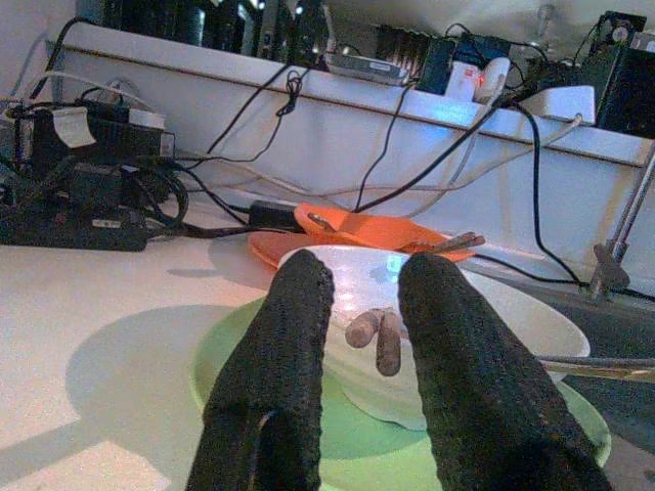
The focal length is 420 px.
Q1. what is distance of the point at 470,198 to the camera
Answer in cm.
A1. 63 cm

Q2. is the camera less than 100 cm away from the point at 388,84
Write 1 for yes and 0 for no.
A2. 1

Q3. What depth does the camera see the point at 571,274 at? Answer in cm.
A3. 62 cm

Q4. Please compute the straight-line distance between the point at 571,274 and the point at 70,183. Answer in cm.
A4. 65 cm

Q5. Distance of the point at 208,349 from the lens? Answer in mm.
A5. 223 mm

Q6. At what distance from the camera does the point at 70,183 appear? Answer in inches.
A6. 15 in

